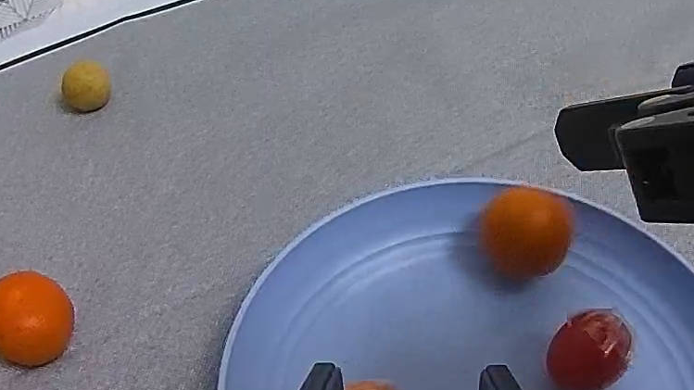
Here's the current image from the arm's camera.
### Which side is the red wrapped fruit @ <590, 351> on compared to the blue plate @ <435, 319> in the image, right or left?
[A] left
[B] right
B

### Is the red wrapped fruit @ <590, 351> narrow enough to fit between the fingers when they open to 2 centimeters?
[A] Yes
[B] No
B

